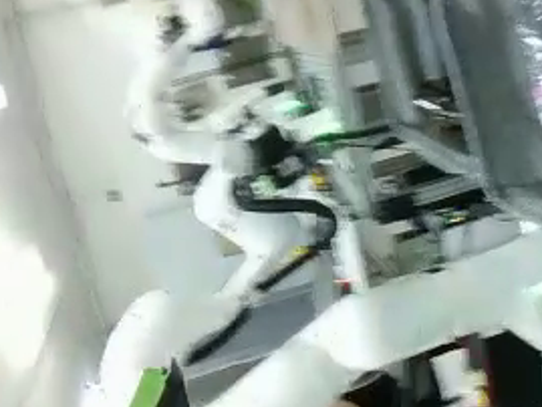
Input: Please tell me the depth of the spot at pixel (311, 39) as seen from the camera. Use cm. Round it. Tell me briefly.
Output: The spot at pixel (311, 39) appears at a camera distance of 274 centimeters.
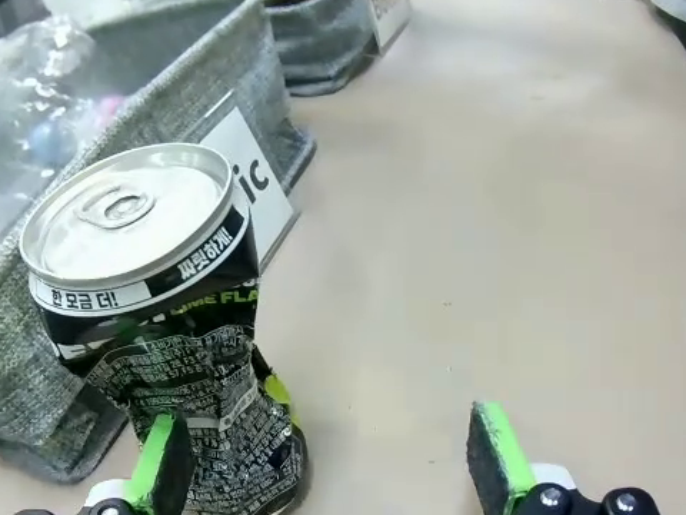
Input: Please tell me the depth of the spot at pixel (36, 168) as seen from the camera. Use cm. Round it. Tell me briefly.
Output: The spot at pixel (36, 168) appears at a camera distance of 26 centimeters.
